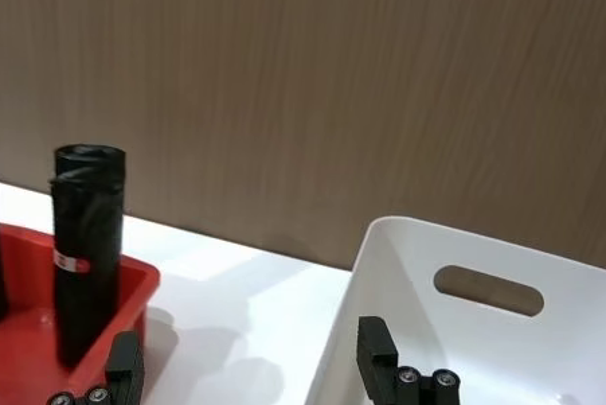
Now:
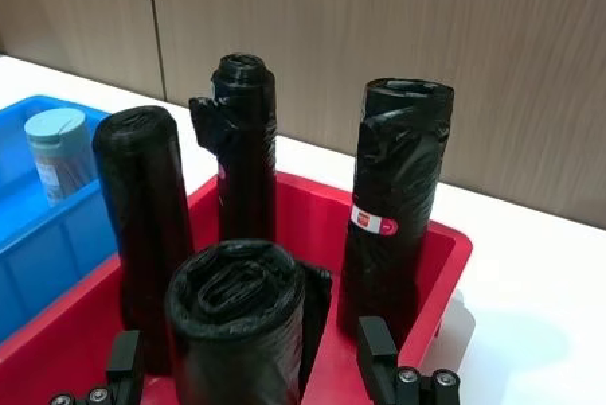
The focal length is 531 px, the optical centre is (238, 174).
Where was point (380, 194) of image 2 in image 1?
[73, 239]
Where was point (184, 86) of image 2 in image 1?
out of view
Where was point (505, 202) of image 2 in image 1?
[221, 240]
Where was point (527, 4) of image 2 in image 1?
[213, 83]
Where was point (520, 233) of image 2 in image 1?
[228, 264]
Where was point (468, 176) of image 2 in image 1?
[192, 220]
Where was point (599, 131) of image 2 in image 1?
[275, 179]
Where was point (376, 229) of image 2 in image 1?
[73, 268]
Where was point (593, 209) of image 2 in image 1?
[281, 240]
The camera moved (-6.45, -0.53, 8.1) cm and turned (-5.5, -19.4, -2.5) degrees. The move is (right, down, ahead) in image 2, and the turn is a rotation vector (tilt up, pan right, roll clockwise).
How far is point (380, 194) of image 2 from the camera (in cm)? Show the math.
In image 1: (73, 239)
Lens distortion: small
Corrected for the turn = (73, 239) rotated by (5.5, 19.4, 2.5) degrees = (257, 182)
Parallax in x = 257 - 380 = -123 px
Pixels from centre = 257 - 238 = 19 px
Depth = (focal length · move right - pixels from centre · move ahead) / parallax = (531 · (-6.45) - 19 · 8.1) / (-123) = (-3424.95 - 153.9) / (-123) = -3578.85 / (-123) = 29.1 cm
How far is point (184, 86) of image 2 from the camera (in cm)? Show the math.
In image 1: out of view, so can't triangulate
Depth ≈ 62.8 cm
